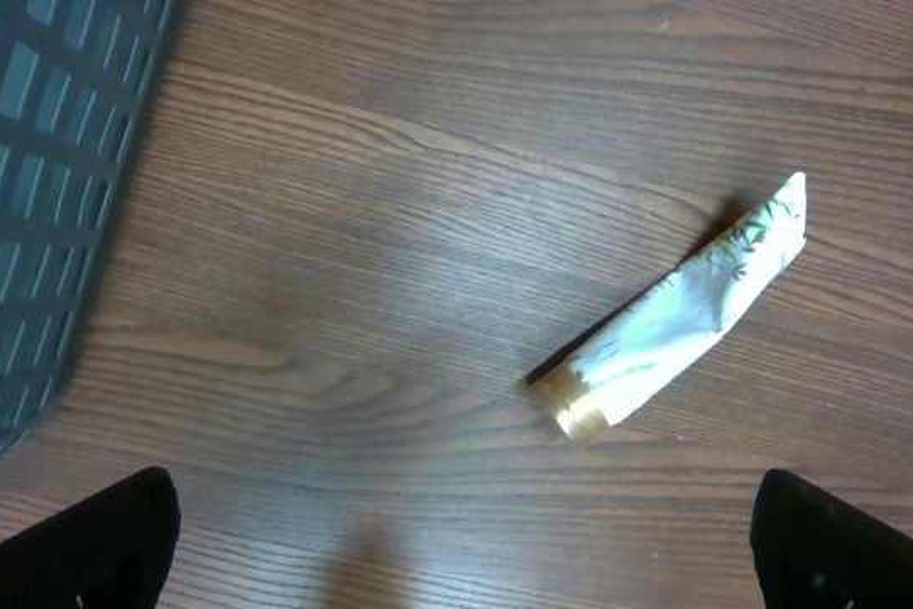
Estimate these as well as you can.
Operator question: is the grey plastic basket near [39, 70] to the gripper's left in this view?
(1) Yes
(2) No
(1) Yes
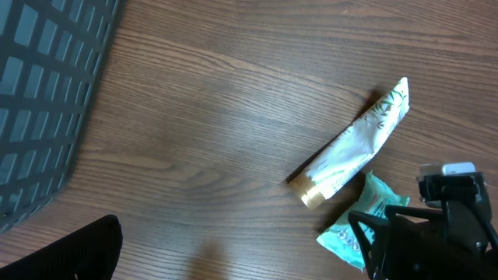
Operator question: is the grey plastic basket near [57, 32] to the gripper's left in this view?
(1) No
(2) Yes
(2) Yes
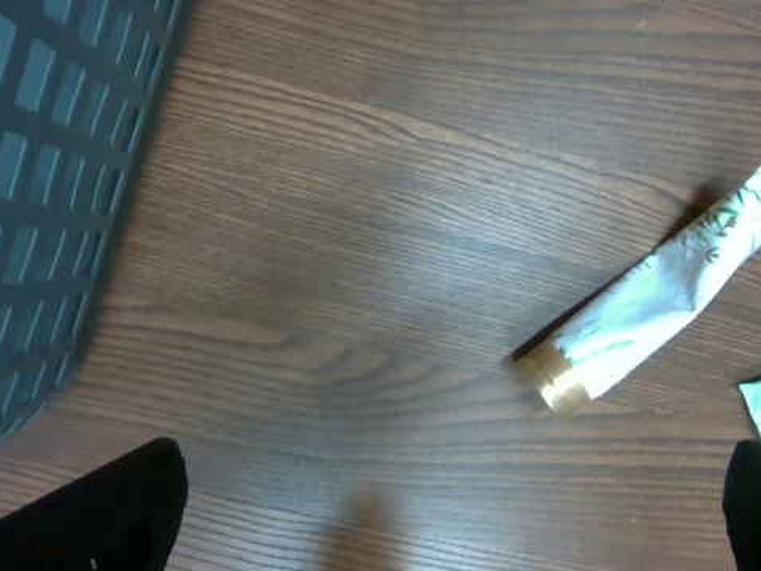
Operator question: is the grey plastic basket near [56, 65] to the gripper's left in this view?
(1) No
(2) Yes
(2) Yes
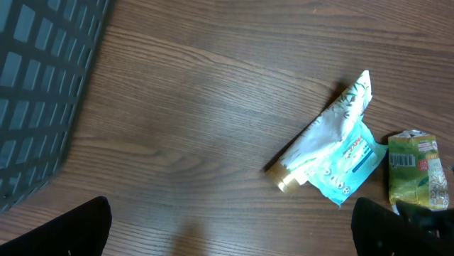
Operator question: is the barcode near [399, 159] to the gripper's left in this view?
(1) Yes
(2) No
(2) No
